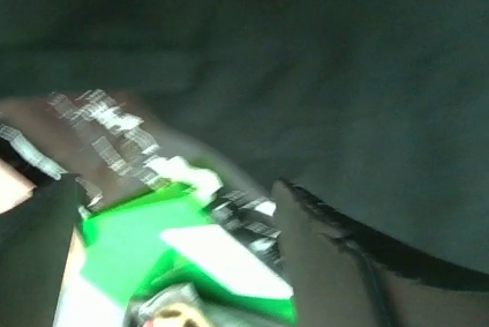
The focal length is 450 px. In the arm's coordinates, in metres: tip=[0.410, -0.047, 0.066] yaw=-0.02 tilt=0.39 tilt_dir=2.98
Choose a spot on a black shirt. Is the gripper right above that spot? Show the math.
Black shirt: pixel (331, 21)
Where the gripper would land: (229, 86)
Offset right in the picture ≈ 0.032 m
Offset up in the picture ≈ 0.040 m
Picture right, in the arm's axes = (cos(yaw), sin(yaw)) = (cos(-0.02), sin(-0.02)) = (1.000, -0.020)
Picture up, in the arm's axes = (-sin(yaw), cos(yaw)) = (0.020, 1.000)
Move = offset right × picture right + offset up × picture up = 0.032 × (1.000, -0.020) + 0.040 × (0.020, 1.000) = (0.033, 0.039) m
Target = tip + move = (0.410, -0.047) + (0.033, 0.039) = (0.443, -0.008) m
Distance to move = √(0.033² + 0.039²) = 0.051 m
Lined up (within 0.02 m)? 0.051 ≥ 0.02, so no
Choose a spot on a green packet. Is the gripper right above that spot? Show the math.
Green packet: pixel (147, 235)
Where the gripper would land: (229, 86)
Offset right in the picture ≈ -0.043 m
Offset up in the picture ≈ -0.144 m
Picture right, in the arm's axes = (cos(yaw), sin(yaw)) = (cos(-0.02), sin(-0.02)) = (1.000, -0.020)
Picture up, in the arm's axes = (-sin(yaw), cos(yaw)) = (0.020, 1.000)
Move = offset right × picture right + offset up × picture up = -0.043 × (1.000, -0.020) + (-0.144) × (0.020, 1.000) = (-0.046, -0.143) m
Target = tip + move = (0.410, -0.047) + (-0.046, -0.143) = (0.364, -0.190) m
Distance to move = √((-0.046)² + (-0.143)²) = 0.150 m
Lined up (within 0.02 m)? 0.150 ≥ 0.02, so no
